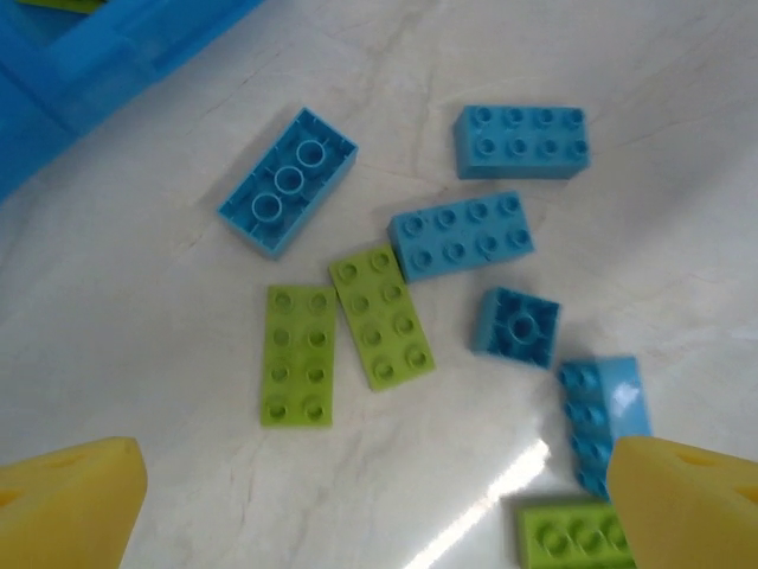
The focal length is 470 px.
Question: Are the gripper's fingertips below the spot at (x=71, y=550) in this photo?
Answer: Nope.

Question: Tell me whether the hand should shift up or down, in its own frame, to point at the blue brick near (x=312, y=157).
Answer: Up.

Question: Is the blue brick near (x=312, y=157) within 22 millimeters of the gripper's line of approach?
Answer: Nope.

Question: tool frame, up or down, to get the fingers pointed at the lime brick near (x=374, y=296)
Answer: Down.

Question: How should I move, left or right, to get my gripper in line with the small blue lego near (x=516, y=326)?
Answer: Right.

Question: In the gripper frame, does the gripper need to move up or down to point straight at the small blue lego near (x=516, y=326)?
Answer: Down.

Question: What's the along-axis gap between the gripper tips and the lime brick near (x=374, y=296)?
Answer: Around 125 millimeters.

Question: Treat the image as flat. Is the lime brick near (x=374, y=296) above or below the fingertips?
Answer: Above.

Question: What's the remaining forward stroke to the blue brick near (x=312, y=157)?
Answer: Around 159 millimeters.

